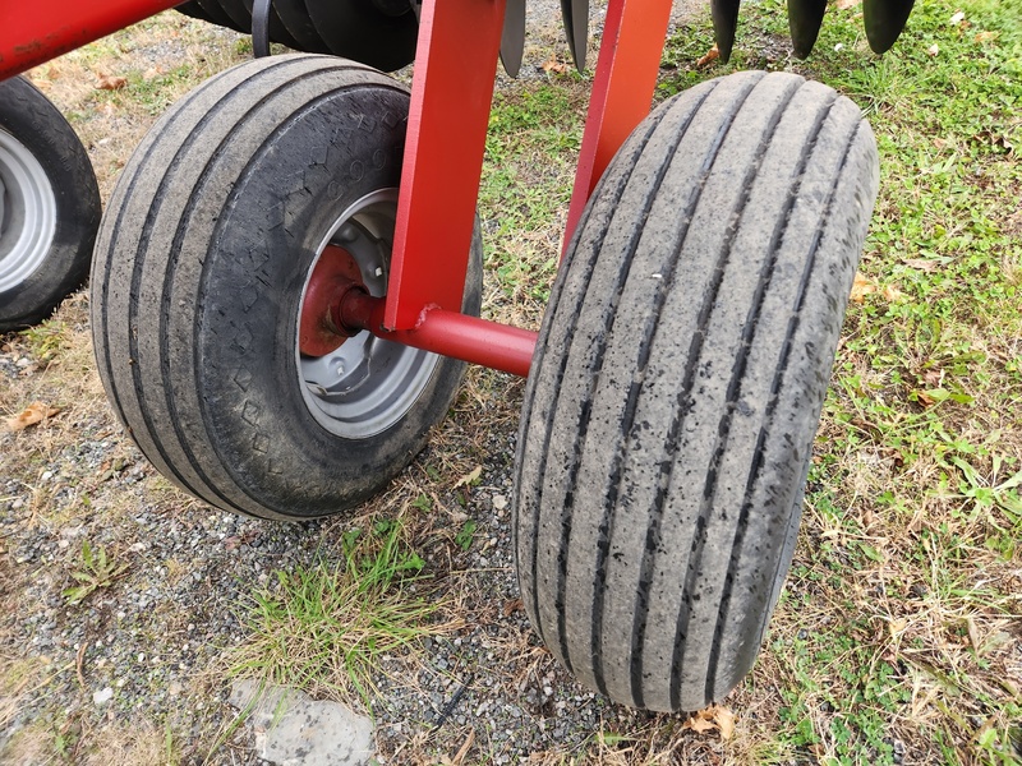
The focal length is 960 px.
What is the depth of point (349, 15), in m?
2.037
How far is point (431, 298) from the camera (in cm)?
137.8
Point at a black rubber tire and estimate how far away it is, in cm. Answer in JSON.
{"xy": [687, 384], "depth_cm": 97.4}
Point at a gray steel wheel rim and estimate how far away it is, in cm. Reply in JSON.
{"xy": [364, 358], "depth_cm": 156.7}
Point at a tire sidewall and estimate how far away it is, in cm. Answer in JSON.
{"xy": [274, 305], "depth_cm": 129.2}
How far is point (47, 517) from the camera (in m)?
1.642
